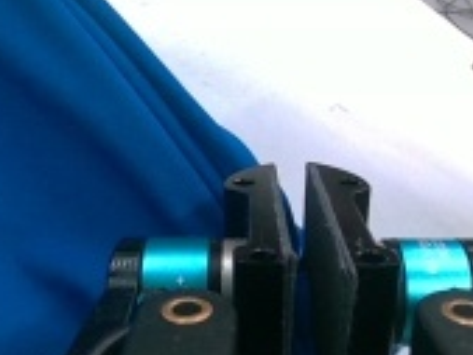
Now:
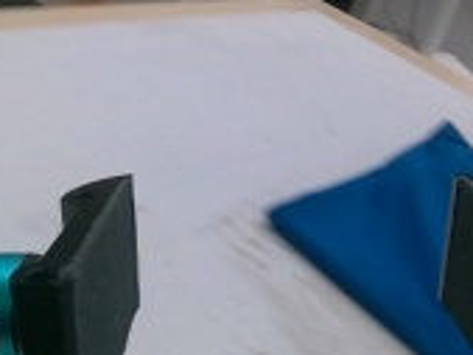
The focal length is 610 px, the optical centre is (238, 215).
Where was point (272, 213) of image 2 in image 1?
out of view
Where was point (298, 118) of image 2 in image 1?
out of view
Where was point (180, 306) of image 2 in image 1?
out of view
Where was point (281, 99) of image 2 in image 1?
out of view
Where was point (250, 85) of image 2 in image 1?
out of view
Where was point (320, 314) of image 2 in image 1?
out of view
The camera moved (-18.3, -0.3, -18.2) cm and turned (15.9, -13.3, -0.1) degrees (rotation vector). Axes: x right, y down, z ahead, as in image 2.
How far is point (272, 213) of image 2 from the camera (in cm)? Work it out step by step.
Match in image 1: out of view, so can't triangulate
Depth by eye ~ 32.7 cm
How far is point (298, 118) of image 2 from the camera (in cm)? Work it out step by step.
Match in image 1: out of view, so can't triangulate
Depth by eye ~ 44.5 cm
